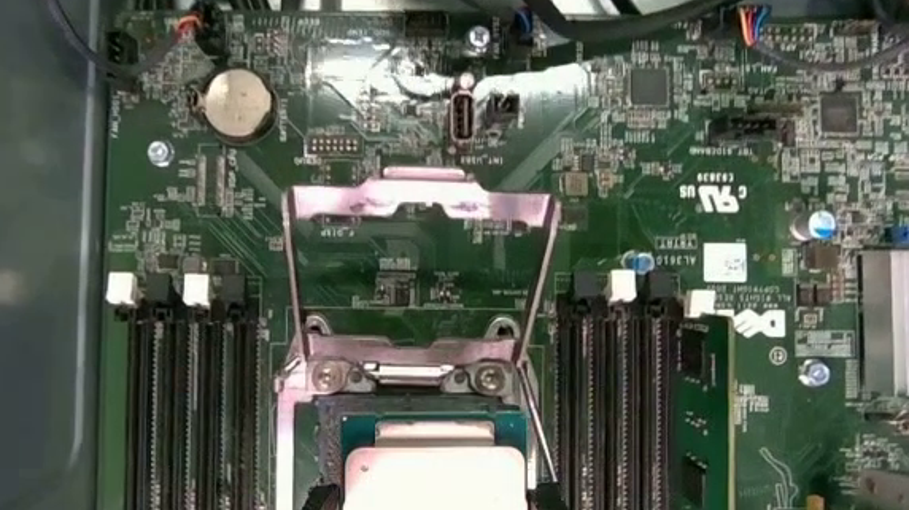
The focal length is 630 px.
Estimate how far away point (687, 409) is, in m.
0.173
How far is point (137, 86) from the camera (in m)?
0.188
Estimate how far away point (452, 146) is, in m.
0.188
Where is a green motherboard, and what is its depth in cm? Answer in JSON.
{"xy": [709, 397], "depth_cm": 16.1}
